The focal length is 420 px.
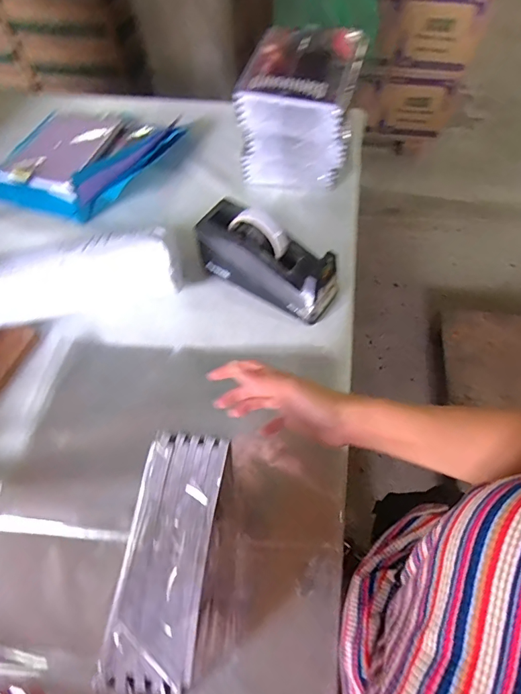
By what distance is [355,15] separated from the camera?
1217 millimetres

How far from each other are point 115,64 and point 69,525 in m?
1.603

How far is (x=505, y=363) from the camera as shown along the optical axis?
4.274 ft

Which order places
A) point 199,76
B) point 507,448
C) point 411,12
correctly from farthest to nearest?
point 411,12 → point 199,76 → point 507,448

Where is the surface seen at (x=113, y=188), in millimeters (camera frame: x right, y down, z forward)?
(-252, -271, 722)

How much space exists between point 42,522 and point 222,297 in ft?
1.200

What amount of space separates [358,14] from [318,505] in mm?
1371

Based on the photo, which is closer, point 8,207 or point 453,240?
point 8,207

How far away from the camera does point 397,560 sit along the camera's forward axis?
1.305ft

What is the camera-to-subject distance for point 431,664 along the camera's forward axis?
0.718 ft

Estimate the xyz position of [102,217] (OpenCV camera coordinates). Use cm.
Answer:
(-27.4, -22.4, 73.3)

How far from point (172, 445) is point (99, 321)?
13.25 inches

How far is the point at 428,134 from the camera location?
191.2cm

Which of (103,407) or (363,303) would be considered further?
(363,303)

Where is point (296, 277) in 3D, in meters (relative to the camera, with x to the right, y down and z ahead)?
(0.048, -0.093, 0.566)

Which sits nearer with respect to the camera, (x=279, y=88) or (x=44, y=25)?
(x=279, y=88)

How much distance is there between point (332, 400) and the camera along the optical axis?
377mm

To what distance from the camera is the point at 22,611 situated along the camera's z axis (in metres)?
0.443

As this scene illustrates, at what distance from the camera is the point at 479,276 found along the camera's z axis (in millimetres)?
1627

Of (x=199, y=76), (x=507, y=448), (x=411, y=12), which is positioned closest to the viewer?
(x=507, y=448)

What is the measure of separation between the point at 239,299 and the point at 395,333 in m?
1.036

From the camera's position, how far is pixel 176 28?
4.034ft

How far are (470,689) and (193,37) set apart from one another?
1.541 metres
